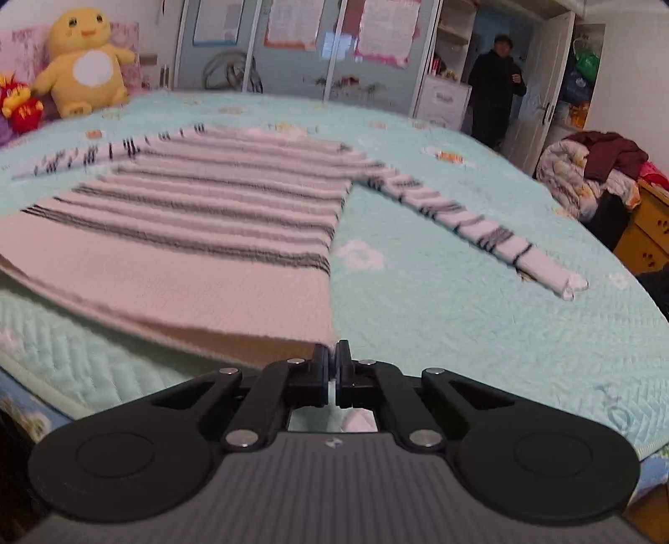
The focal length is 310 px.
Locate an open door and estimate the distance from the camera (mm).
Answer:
[544,92], 1907 mm

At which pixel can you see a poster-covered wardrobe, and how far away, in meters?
(293, 50), 1.970 meters

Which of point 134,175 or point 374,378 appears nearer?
point 374,378

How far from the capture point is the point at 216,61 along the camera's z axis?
1.998 m

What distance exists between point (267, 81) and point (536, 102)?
92.25 inches

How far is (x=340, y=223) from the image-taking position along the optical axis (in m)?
0.362

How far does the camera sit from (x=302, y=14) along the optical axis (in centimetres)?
178.4

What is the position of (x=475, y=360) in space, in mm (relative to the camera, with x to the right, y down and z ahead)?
(109, 68, 220)

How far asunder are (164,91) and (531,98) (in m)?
2.989

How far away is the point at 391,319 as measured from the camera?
245mm

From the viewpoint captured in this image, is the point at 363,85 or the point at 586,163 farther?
the point at 363,85

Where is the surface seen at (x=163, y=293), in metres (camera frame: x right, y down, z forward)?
(-0.116, 0.014, 0.188)

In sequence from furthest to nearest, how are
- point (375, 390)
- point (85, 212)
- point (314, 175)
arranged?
1. point (314, 175)
2. point (85, 212)
3. point (375, 390)

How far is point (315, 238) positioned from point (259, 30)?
2.510 m

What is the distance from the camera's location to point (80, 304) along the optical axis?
0.178m

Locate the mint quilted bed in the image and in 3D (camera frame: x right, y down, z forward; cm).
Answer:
(460, 318), at (11.0, 4.1, 25.9)

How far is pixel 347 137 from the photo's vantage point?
0.788m

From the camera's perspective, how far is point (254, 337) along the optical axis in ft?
0.548

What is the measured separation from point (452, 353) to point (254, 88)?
102.23 inches

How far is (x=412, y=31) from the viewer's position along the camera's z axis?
1.787 metres
